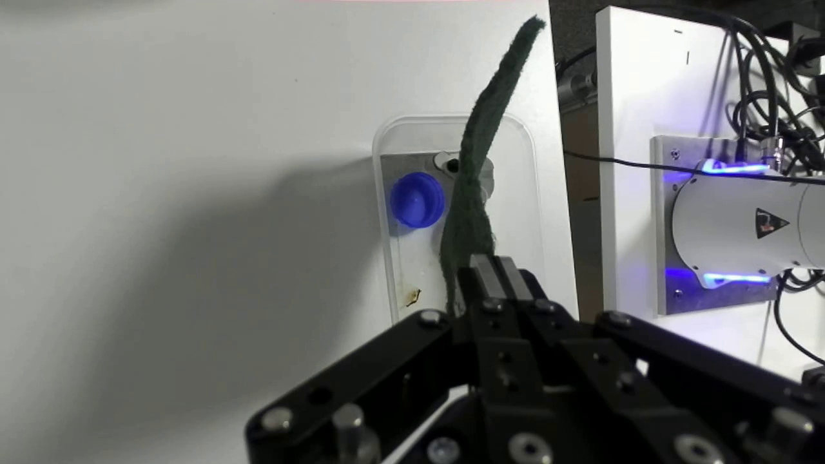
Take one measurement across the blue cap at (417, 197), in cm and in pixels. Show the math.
Real span ≈ 3.8 cm
Endpoints: (417, 172), (417, 227)
Span in pixels = 227 − 172 = 55 px
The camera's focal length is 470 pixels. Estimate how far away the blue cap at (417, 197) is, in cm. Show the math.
Distance = focal length × real span ÷ span in pixels = 470 × 3.8 ÷ 55 = 32.5 cm
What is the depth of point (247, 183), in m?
0.295
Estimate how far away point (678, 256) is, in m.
0.629
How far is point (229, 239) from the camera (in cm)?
29.1
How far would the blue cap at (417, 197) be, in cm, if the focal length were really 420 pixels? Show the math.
Distance = focal length × real span ÷ span in pixels = 420 × 3.8 ÷ 55 = 29.0 cm
